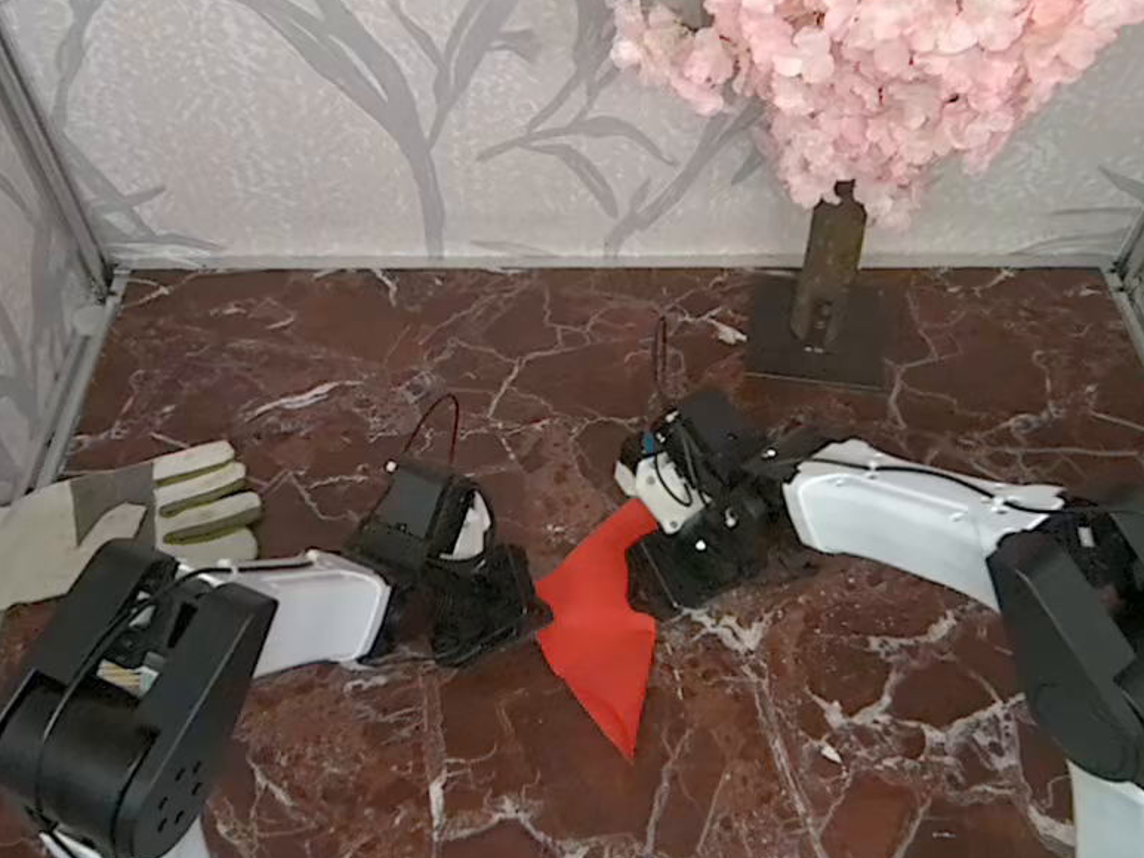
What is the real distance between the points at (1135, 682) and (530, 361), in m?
0.715
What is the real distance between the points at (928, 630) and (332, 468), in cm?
57.2
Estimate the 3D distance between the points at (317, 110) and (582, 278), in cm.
33.7
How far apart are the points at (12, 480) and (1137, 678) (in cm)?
102.2
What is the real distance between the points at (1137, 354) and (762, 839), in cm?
67.8
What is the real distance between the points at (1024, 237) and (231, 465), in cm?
91.6
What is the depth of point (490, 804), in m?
0.857
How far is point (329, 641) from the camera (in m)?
0.650
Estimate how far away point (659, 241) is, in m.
1.263
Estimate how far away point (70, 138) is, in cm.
113.6
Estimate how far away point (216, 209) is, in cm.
121.8
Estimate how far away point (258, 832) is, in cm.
84.6
